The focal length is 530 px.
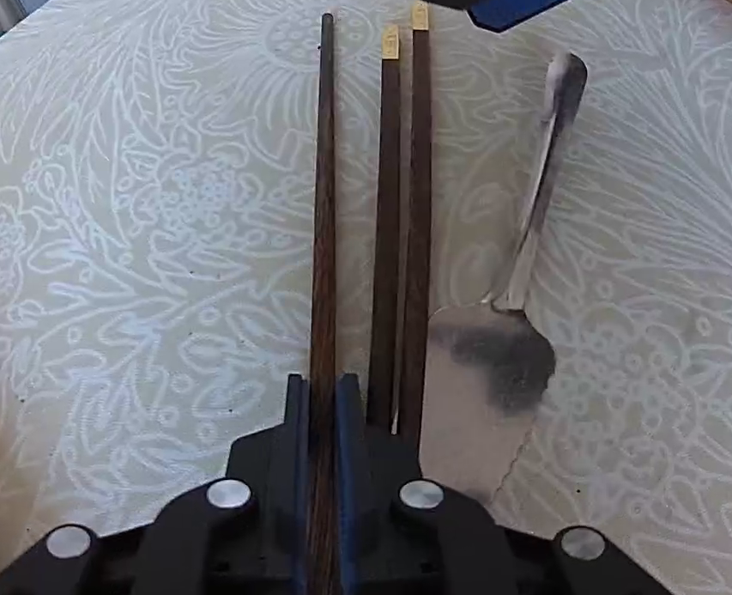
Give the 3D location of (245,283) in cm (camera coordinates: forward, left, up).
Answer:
(14.7, 3.4, 0.4)

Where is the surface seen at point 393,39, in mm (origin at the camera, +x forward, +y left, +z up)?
(183, -12, 97)

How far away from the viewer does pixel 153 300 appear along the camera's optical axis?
0.484ft

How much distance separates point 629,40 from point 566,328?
139 millimetres

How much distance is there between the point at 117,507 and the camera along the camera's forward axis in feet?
0.395

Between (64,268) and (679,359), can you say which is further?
(64,268)

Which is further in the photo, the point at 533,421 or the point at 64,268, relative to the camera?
the point at 64,268

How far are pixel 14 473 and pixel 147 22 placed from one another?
0.687ft

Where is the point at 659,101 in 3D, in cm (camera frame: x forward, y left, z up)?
(16.8, -11.3, 7.1)

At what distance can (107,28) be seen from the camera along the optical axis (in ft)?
0.719

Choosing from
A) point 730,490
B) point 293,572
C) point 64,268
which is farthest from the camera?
point 64,268

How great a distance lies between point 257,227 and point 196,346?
4.1 centimetres

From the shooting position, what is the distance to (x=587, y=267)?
0.141 meters

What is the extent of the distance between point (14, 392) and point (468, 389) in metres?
0.135

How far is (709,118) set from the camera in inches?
6.45

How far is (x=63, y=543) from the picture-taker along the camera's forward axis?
0.202 feet

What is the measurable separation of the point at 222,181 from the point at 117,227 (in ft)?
0.128

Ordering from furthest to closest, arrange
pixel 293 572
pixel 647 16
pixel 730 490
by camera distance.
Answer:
pixel 647 16 → pixel 730 490 → pixel 293 572

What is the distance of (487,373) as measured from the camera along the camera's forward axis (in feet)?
0.429

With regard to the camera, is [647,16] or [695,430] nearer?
[695,430]

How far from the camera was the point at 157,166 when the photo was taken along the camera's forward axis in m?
0.171

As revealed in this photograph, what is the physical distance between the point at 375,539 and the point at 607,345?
0.290ft

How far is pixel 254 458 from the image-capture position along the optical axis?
0.090 metres
